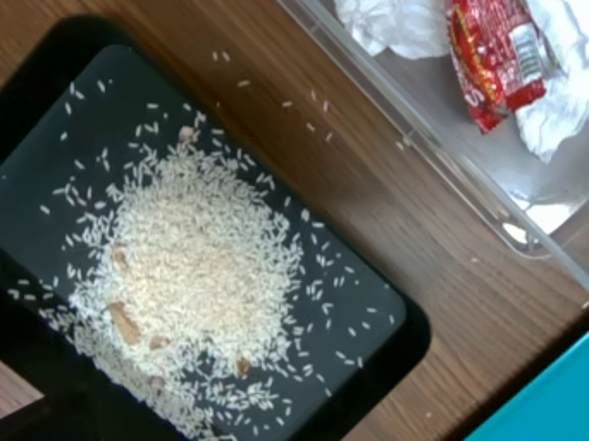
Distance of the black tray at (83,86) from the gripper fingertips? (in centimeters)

31.1 centimeters

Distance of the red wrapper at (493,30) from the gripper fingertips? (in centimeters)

26.7 centimeters

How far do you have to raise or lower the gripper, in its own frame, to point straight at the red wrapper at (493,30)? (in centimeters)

up: 2.9 centimeters

